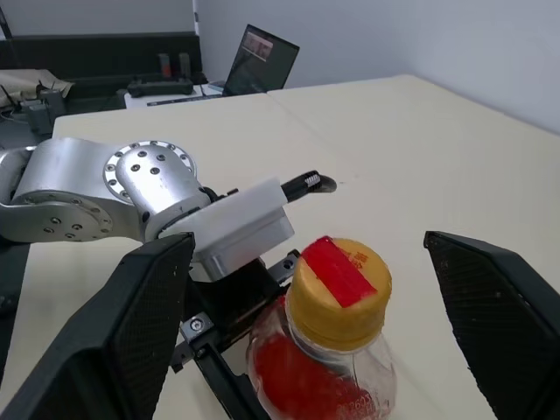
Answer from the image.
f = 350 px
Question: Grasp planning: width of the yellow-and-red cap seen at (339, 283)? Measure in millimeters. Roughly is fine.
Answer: about 27 mm

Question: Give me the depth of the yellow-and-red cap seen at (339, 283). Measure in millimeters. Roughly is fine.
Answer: about 99 mm

